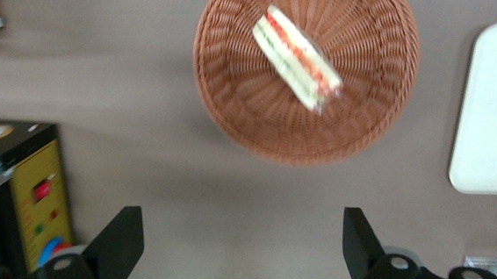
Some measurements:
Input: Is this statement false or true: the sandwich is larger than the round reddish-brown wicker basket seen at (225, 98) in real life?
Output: False
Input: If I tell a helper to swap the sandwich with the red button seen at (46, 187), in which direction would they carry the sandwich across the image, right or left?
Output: Left
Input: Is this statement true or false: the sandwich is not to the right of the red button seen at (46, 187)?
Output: False
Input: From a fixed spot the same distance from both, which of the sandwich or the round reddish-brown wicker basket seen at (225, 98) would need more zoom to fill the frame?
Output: The sandwich
